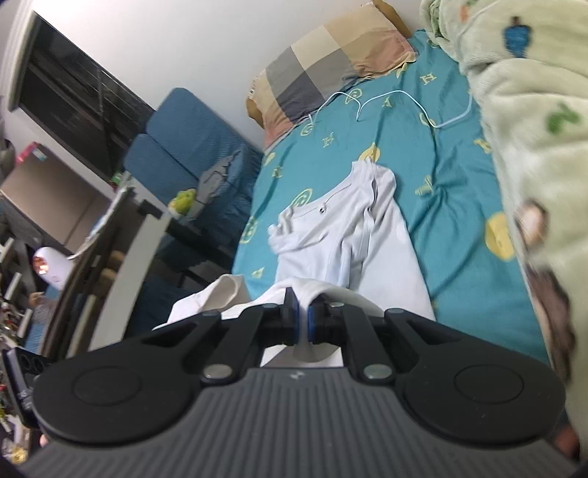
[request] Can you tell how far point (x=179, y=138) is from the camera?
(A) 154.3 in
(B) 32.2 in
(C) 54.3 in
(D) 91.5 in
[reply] (C) 54.3 in
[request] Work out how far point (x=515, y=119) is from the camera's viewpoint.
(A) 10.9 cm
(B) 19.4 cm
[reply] (B) 19.4 cm
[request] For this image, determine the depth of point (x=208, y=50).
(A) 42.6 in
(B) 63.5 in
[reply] (A) 42.6 in
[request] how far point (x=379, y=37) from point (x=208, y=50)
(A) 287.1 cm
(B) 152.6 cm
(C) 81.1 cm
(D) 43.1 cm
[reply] (C) 81.1 cm
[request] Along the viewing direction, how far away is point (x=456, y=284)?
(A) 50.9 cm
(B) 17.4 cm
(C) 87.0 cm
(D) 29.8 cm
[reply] (D) 29.8 cm
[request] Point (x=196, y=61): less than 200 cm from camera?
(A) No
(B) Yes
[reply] (B) Yes
